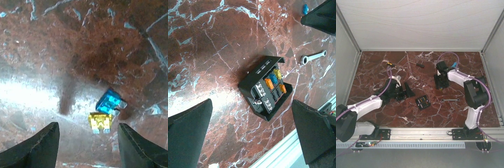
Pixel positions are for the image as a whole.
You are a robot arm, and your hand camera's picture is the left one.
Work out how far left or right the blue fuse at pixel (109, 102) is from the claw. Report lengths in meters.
0.020 meters right
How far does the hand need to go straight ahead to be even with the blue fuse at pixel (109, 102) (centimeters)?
1.2 centimeters
